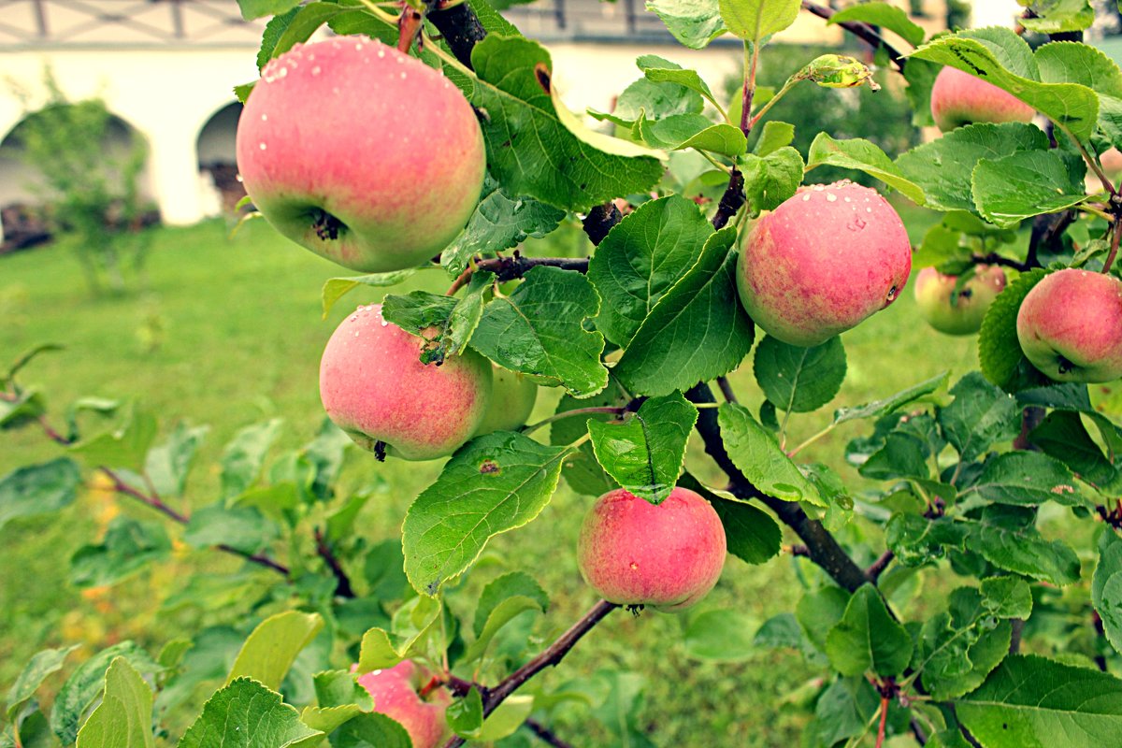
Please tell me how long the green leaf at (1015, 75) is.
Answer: around 72 mm
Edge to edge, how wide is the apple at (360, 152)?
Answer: around 73 mm
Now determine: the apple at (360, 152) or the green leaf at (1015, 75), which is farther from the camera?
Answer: the green leaf
